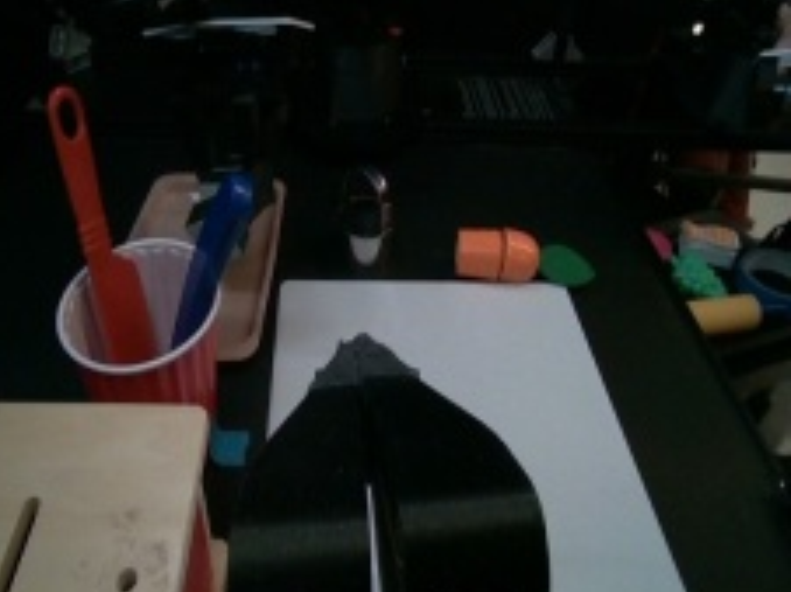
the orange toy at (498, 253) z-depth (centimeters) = 41.7
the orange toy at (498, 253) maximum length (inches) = 2.6
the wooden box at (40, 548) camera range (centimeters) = 20.1
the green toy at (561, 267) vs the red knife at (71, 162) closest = red knife
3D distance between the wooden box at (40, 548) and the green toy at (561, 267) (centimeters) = 38.6
